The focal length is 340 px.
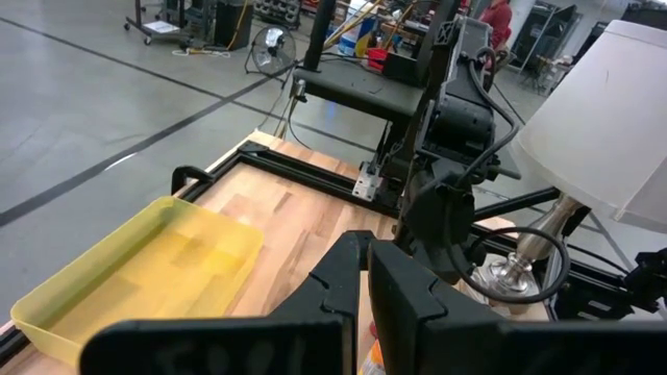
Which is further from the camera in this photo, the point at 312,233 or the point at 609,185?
the point at 312,233

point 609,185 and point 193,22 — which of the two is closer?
point 609,185

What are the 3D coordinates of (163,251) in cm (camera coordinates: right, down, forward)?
(-27.9, 9.8, 54.0)

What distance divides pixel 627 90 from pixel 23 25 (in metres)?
4.579

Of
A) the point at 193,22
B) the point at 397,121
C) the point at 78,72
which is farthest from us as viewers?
the point at 193,22

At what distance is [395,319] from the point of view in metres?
0.076

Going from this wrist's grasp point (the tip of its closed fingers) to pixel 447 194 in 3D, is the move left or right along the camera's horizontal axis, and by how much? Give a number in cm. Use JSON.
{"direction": "right", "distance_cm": 9.3}

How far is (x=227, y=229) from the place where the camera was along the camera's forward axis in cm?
57.0

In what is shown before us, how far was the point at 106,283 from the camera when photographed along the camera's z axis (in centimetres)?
46.9

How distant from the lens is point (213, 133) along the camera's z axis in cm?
253.8

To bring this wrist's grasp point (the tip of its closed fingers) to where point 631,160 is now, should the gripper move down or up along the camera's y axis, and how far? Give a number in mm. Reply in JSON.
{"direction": "up", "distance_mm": 56}

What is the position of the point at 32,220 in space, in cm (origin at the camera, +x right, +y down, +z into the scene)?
(-138.0, 13.4, 151.8)

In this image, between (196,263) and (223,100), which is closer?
(196,263)

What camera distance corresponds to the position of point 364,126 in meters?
3.363

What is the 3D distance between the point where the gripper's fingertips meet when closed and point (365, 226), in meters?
0.629

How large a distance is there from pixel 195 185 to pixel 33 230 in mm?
1338

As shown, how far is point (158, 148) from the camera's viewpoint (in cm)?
220.5

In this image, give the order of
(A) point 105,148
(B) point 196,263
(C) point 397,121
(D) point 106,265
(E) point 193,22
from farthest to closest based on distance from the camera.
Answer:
(E) point 193,22, (A) point 105,148, (C) point 397,121, (B) point 196,263, (D) point 106,265

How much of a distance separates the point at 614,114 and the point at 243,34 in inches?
171.20

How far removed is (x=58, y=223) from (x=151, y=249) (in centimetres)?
140.4

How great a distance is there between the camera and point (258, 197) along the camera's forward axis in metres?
0.720

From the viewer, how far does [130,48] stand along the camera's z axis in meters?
3.416

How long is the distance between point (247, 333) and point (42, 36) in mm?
4470

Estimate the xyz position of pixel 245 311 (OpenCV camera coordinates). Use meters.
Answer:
(-0.133, 0.177, 0.492)

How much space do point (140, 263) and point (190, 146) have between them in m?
1.977

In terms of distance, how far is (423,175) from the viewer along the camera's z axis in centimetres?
34.3

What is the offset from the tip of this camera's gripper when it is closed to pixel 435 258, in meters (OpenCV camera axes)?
(0.098, 0.055, 0.259)
